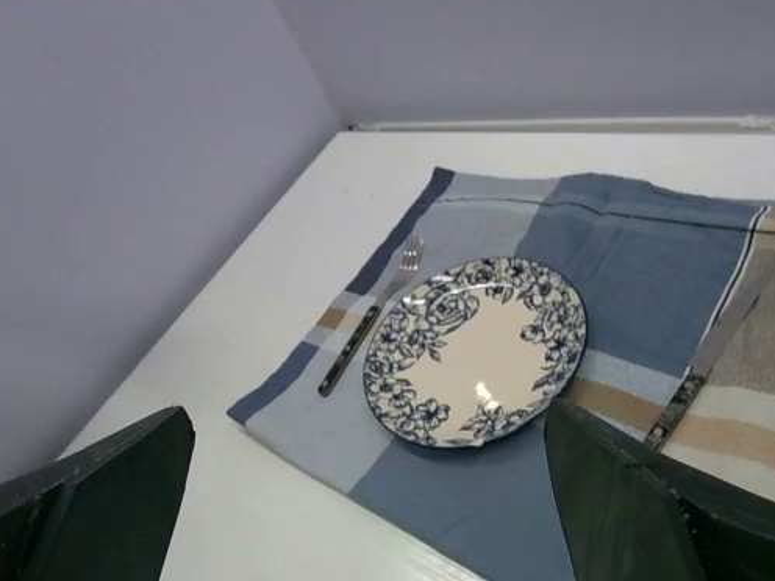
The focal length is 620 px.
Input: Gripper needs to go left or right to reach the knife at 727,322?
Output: right
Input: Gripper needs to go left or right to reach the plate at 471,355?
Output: right
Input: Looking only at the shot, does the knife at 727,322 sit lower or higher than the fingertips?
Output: higher
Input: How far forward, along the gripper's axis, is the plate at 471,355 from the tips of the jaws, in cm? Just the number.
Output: 27.6
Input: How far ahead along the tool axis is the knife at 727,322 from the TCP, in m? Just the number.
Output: 0.237
